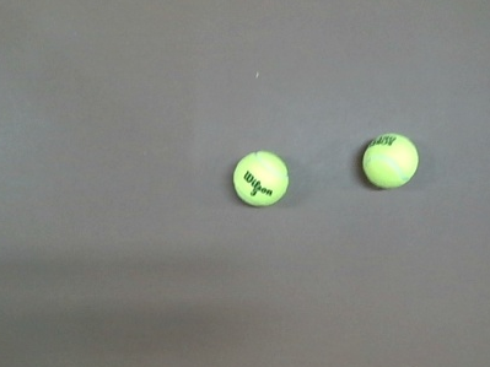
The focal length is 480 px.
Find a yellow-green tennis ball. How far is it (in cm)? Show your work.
Location: (392, 154)
Opposite edges: (362, 161), (418, 161)
Size in pixels = 418 - 362 = 56 px
Real size ~ 6.7 cm
Depth = focal length * real size / size in pixels = 480 * 6.7 / 56 = 57.4 cm
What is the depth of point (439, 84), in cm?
63.4
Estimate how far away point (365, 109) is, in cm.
63.1
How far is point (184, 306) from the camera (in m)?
0.627
